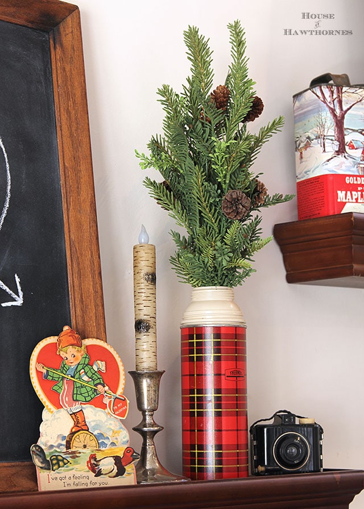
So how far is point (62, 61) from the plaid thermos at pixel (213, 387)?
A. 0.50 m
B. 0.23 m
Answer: A.
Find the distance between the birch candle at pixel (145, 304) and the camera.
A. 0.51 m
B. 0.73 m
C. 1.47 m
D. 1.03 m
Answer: C.
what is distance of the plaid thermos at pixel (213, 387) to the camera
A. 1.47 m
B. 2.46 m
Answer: A.
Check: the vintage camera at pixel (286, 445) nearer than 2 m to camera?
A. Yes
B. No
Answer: A.
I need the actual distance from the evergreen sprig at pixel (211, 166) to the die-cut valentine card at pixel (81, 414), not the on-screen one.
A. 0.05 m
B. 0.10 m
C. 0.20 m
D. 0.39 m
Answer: D.
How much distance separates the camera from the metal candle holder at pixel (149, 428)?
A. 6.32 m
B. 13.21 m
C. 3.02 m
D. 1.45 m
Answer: D.
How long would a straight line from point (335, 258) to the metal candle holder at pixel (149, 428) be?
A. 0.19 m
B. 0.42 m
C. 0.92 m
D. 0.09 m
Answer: B.
